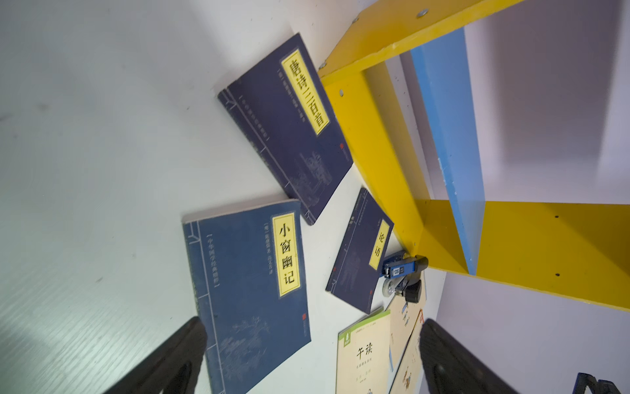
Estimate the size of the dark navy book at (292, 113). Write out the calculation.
Actual span ≈ 19.1 cm
Edges: (257, 64), (340, 181)
Apparent span = √((340 − 257)² + (181 − 64)²) = 143 px
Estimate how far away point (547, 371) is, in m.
0.628
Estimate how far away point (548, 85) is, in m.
0.462
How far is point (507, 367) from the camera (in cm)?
67.5
